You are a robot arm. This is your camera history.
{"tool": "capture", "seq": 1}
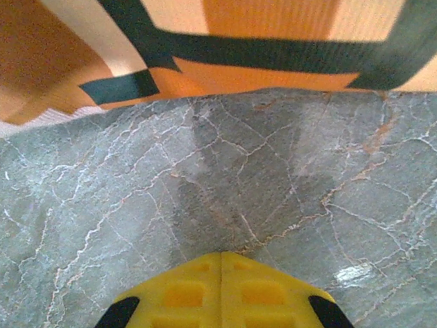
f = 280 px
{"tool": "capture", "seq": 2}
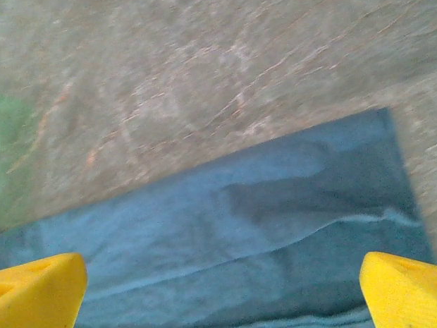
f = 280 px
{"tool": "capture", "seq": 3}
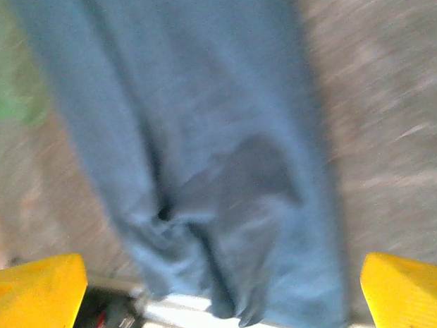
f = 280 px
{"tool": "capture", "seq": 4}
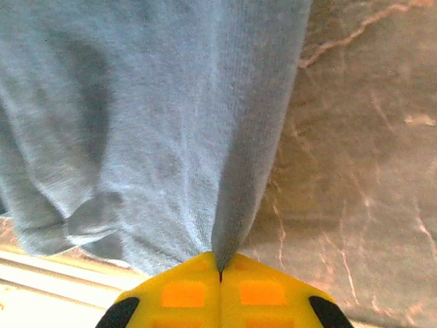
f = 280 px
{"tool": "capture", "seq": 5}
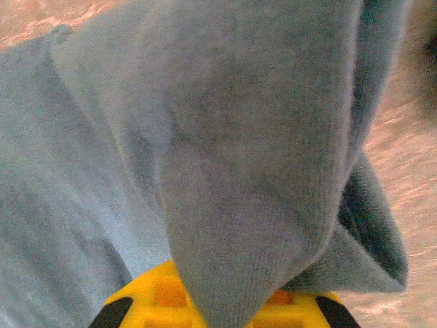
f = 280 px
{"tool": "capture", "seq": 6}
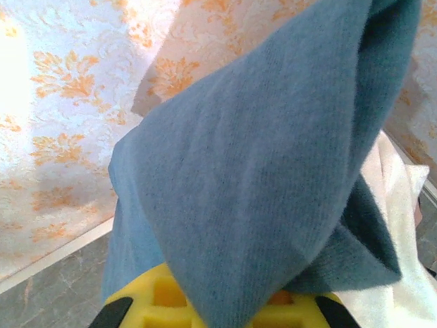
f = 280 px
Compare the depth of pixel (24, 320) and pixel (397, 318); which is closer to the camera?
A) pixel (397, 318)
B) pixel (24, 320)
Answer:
A)
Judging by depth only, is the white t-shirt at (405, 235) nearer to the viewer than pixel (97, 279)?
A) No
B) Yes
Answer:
B)
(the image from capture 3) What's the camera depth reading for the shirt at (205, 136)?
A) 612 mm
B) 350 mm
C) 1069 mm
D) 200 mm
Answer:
D)
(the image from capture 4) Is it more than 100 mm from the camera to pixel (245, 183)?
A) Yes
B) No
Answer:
B)
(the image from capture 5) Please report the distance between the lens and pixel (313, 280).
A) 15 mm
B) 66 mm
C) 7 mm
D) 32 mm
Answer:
B)
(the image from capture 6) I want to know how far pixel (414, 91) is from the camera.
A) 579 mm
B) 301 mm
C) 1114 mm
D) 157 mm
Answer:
B)
